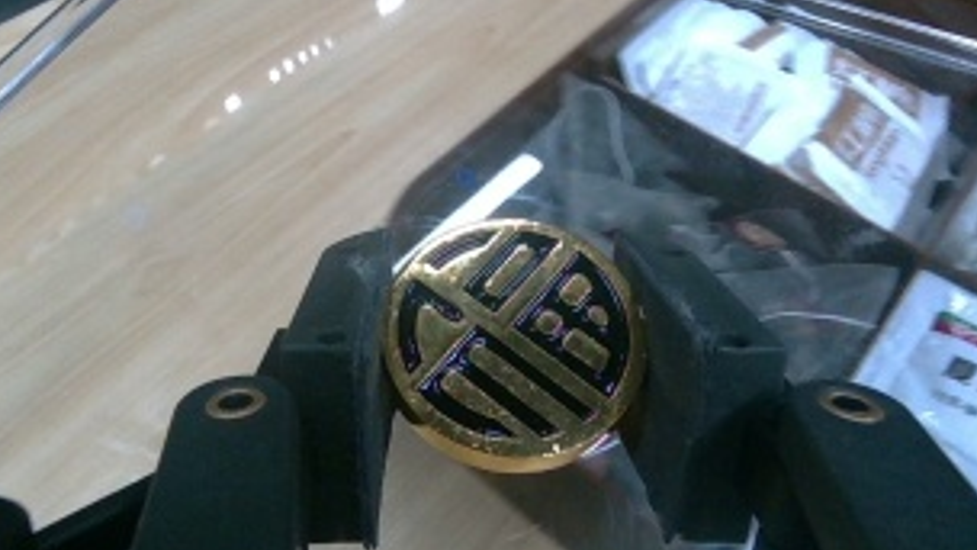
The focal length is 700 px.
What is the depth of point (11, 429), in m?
0.232
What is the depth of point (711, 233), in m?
0.222
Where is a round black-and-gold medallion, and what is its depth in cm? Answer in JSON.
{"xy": [515, 339], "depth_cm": 8.9}
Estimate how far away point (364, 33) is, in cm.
34.5
